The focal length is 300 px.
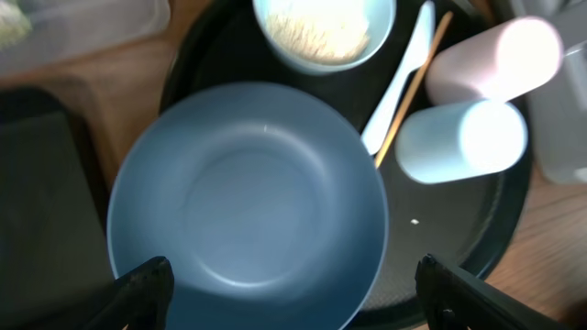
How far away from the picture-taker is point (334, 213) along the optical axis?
0.275 metres

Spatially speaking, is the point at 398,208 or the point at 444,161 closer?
the point at 444,161

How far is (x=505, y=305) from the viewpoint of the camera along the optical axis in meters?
0.061

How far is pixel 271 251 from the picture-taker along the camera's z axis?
267 millimetres

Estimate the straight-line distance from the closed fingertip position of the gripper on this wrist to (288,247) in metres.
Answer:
0.179

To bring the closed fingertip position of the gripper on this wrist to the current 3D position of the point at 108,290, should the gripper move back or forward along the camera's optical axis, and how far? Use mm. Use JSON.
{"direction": "back", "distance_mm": 26}

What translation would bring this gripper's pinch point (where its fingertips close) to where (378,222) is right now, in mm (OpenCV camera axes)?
(69, 13, 151)

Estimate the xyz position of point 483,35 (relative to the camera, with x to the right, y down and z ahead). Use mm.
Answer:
(159, -110, 249)

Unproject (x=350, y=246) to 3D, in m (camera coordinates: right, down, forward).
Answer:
(0.048, 0.070, 0.259)

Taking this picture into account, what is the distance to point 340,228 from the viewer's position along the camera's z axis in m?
0.269

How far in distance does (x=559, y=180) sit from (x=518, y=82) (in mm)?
153

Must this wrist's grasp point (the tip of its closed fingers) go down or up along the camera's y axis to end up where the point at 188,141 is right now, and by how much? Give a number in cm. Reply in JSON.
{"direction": "up", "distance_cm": 5.3}

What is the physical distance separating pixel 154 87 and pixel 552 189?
429 mm

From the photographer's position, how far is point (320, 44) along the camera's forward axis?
10.85 inches

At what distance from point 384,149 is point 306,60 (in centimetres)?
11.3

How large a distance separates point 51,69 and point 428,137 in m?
0.325

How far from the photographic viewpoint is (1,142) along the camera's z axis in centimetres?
23.8

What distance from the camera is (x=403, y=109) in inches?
11.64

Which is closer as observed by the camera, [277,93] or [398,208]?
[277,93]

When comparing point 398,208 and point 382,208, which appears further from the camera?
point 398,208

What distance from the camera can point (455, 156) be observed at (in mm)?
232

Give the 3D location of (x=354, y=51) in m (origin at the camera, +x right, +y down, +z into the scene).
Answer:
(0.055, -0.107, 0.279)

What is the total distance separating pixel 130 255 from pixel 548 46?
35.0 centimetres

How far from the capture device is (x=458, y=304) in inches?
2.91

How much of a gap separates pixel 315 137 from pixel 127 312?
21.2 cm
